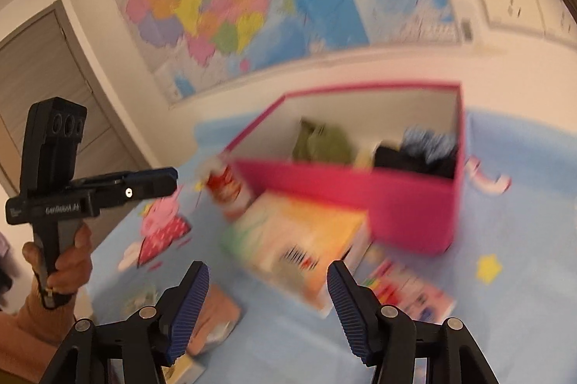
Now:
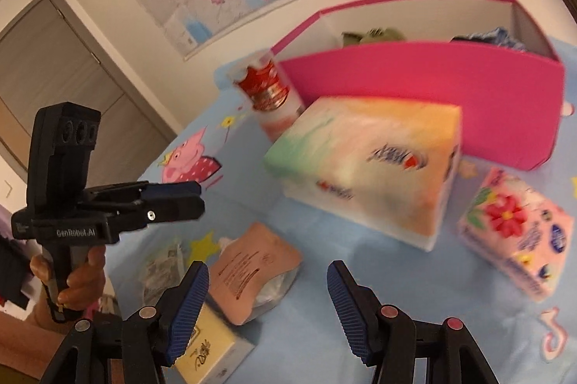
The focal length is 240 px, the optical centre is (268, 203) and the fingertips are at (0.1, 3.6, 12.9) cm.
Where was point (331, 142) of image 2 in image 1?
[261, 239]
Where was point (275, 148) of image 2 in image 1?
[226, 234]
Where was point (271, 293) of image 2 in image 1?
[218, 335]
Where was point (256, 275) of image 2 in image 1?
[209, 321]
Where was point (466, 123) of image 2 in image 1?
[372, 222]
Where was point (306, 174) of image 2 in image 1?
[243, 259]
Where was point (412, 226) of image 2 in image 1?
[308, 302]
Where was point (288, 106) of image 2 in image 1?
[240, 200]
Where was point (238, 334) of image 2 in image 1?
[194, 360]
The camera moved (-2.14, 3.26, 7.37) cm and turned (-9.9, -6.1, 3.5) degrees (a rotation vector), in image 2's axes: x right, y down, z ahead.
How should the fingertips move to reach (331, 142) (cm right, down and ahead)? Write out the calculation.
Match in image 1: (261, 239)
Lens distortion: small
Without the rotation = (261, 239) rotated by (9.9, 6.1, -3.5) degrees = (288, 197)
Disparity in y = 197 - 142 = 55 px
Pixels from centre = 197 - 203 = -6 px
Depth = (focal length * move down - pixels from centre * move ahead) / disparity = (240 * 3.26 - (-6) * 7.37) / 55 = (782.4 - (-44.22)) / 55 = 826.62 / 55 = 15.0 cm
Right of the camera: about 4.1 cm
Down from the camera: about -4.0 cm
From the fingertips = (right, down, depth) - fingertips = (4.1, -4.0, 15.0) - (0.1, 3.6, 12.9) = (4.0, -7.6, 2.1) cm
Between the fingers? no
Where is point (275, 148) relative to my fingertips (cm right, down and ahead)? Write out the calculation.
Match in image 1: (226, 234)
Lens distortion: small
Without the rotation = (226, 234) rotated by (9.9, 6.1, -3.5) degrees = (253, 194)
Disparity in y = 194 - 148 = 46 px
Pixels from centre = 194 - 203 = -9 px
Depth = (focal length * move down - pixels from centre * move ahead) / disparity = (240 * 3.26 - (-9) * 7.37) / 46 = (782.4 - (-66.33)) / 46 = 848.73 / 46 = 18.5 cm
Right of the camera = (x - centre x) * depth / focal length = (275 - 268) * 18.5 / 240 = 0.5 cm
Down from the camera = (y - centre y) * depth / focal length = (148 - 203) * 18.5 / 240 = -4.2 cm
From the fingertips = (right, down, depth) - fingertips = (0.5, -4.2, 18.5) - (0.1, 3.6, 12.9) = (0.4, -7.8, 5.6) cm
Between the fingers? no
